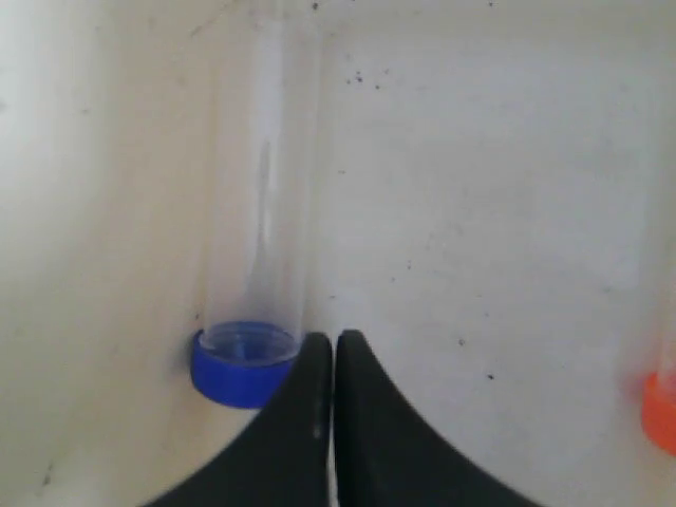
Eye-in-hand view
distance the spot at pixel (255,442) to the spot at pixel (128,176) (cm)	7.7
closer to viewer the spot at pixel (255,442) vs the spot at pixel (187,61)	spot at pixel (255,442)
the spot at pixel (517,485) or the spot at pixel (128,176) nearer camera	spot at pixel (128,176)
